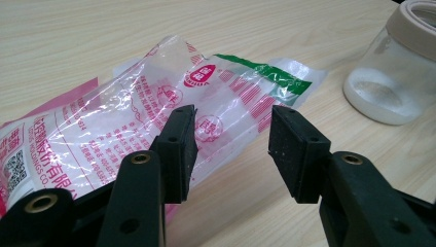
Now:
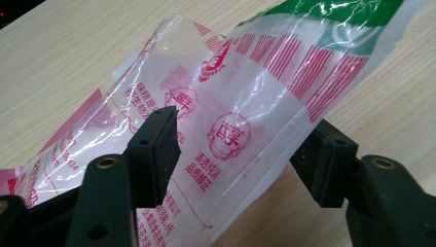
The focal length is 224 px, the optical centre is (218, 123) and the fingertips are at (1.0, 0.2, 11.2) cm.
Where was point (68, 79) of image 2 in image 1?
[43, 59]
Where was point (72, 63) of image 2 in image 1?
[50, 45]
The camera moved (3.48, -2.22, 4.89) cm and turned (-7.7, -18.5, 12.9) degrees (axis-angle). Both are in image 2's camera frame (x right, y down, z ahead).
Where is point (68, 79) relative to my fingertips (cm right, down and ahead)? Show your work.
In image 1: (43, 59)
Lens distortion: small
Without the rotation = (43, 59) rotated by (7.7, 18.5, -12.9) degrees = (124, 68)
Parallax in x = 124 - 68 = 56 px
Pixels from centre = 124 - 218 = -94 px
Depth = (focal length × move right - pixels from centre × move ahead) / parallax = (224 × 3.48 - (-94) × 4.89) / 56 = (779.52 - (-459.66)) / 56 = 1239.18 / 56 = 22.1 cm
Right of the camera = (x - centre x) × depth / focal length = (68 - 218) × 22.1 / 224 = -14.8 cm
Down from the camera = (y - centre y) × depth / focal length = (79 - 123) × 22.1 / 224 = -4.3 cm
From the fingertips = (right, down, depth) - fingertips = (-14.8, -4.3, 22.1) - (1.0, 0.2, 11.2) = (-15.8, -4.5, 10.9) cm
Would the fingertips close on that exact spot? no
